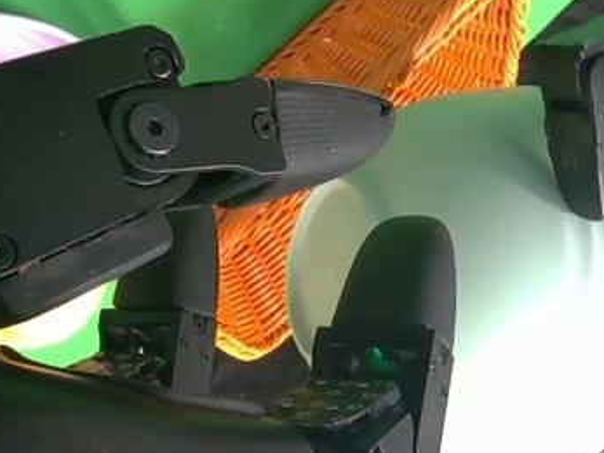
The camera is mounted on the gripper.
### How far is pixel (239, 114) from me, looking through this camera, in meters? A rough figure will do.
Measured from the camera, pixel (239, 114) is 0.09 m away.

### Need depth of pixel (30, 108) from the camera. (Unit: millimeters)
Relative to the camera, pixel (30, 108) sits at a depth of 75 mm.

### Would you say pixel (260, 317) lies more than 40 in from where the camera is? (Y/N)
N.

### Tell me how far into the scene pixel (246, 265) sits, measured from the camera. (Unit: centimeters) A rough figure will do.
Pixel (246, 265) has a depth from the camera of 48 cm.

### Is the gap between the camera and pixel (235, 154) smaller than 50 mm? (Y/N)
N.

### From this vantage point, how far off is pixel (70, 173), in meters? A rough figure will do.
Looking through the camera, pixel (70, 173) is about 0.08 m away.

